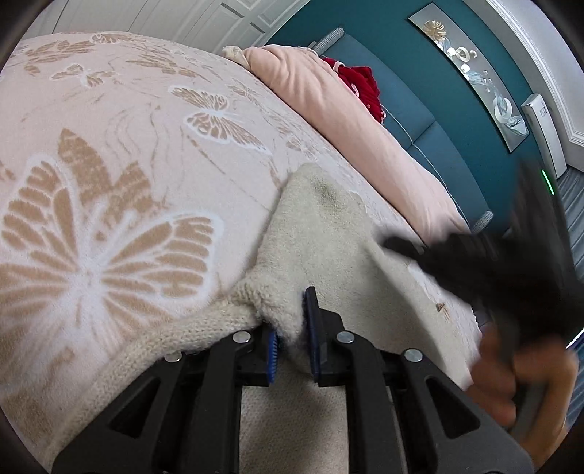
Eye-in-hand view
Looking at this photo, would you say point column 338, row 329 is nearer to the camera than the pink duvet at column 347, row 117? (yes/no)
Yes

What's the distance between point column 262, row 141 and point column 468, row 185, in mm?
About 1855 mm

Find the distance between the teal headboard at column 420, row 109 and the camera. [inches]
About 48 in

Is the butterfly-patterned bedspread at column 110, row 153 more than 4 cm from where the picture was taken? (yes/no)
Yes

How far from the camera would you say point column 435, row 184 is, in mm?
About 1016 mm

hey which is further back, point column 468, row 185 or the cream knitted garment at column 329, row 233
Point column 468, row 185

